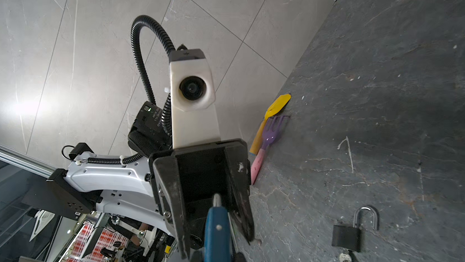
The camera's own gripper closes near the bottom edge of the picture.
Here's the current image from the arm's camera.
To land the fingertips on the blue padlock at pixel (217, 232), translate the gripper 0.001 m to the right, 0.018 m up and 0.000 m forward.
